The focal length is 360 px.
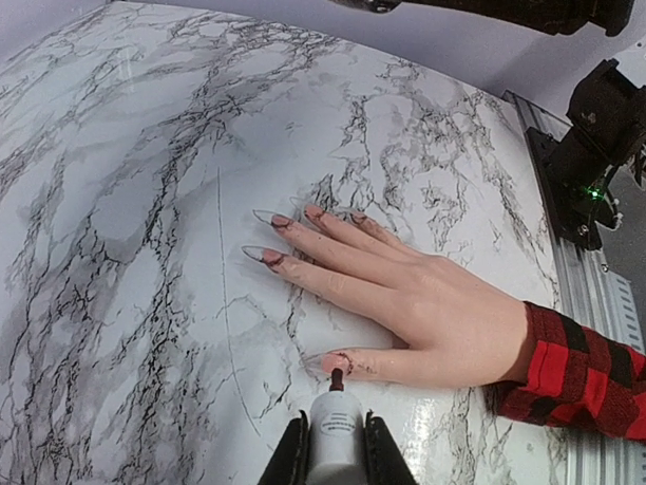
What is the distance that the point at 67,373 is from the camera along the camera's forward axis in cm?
15.1

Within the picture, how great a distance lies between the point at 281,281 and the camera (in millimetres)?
213

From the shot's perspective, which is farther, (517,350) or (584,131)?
(584,131)

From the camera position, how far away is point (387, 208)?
0.876 feet

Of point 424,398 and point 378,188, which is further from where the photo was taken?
point 378,188

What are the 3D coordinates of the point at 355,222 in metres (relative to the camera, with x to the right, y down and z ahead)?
(0.022, -0.013, 0.239)

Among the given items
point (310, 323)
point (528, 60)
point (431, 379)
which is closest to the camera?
point (431, 379)

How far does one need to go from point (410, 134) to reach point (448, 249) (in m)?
0.138

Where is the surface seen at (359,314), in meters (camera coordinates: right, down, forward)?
(0.020, 0.040, 0.194)

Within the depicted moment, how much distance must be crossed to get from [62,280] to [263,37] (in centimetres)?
38.5

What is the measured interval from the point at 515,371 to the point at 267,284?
155 millimetres

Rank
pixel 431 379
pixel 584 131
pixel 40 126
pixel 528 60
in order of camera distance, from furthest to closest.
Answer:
pixel 528 60, pixel 584 131, pixel 40 126, pixel 431 379

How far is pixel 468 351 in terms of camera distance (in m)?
0.176

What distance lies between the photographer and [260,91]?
0.332 metres

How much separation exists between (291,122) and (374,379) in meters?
0.231

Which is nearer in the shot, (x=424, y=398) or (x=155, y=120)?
(x=424, y=398)

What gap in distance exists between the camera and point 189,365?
0.565ft

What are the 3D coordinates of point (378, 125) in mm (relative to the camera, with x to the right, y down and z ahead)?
(54, -114, 333)

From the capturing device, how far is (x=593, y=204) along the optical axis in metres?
0.322

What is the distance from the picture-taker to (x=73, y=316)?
0.170m

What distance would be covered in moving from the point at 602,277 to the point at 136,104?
0.487 metres

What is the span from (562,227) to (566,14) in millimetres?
274

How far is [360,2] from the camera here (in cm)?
7.5
